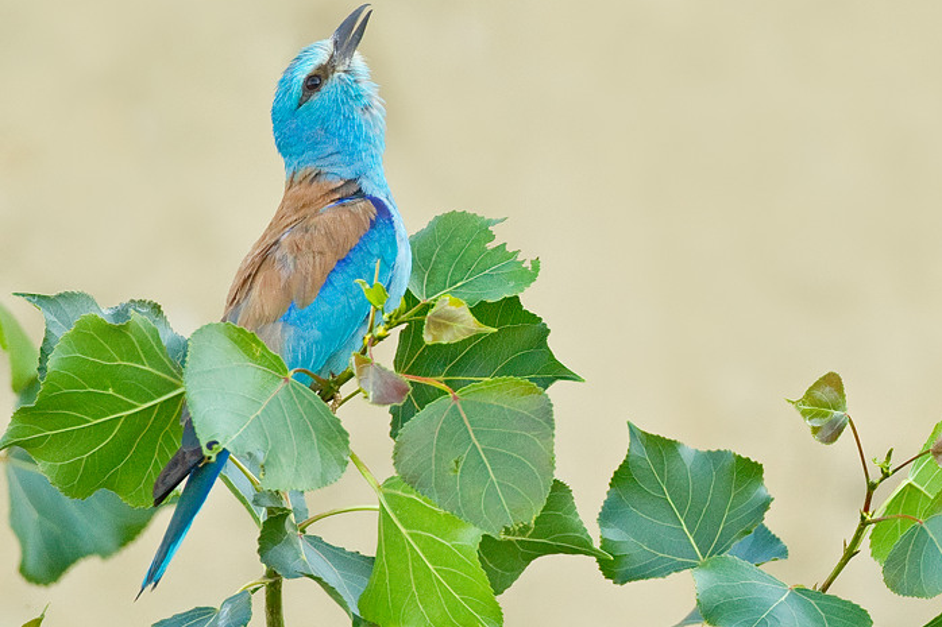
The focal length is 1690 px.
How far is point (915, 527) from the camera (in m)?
0.642
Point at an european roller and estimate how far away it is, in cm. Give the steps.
Position in the image: (311, 244)
Opposite edges: (141, 592), (367, 6)
Size in the image = sqrt((367 - 141)^2 + (592 - 6)^2) = 628 px
Real size ≈ 33.3 cm
Depth = focal length * real size / size in the image = 1690 * 33.3 / 628 = 89.6 cm
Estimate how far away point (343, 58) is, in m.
1.077
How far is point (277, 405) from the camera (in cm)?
58.7
